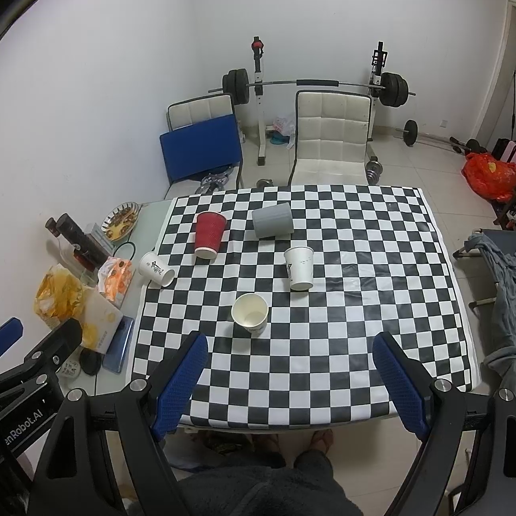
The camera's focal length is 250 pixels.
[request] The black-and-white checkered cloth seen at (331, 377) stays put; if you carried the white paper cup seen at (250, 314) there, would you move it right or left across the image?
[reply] right
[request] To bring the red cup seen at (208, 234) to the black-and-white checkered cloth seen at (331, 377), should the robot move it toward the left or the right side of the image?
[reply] right
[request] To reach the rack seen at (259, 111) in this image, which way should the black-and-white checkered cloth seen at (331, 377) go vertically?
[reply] up
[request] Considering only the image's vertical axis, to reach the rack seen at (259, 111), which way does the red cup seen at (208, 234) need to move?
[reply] up
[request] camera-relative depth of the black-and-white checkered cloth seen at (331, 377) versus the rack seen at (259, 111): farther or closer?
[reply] closer
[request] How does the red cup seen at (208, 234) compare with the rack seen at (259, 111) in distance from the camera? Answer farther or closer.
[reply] closer
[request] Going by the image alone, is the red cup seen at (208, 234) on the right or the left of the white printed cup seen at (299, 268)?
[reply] left
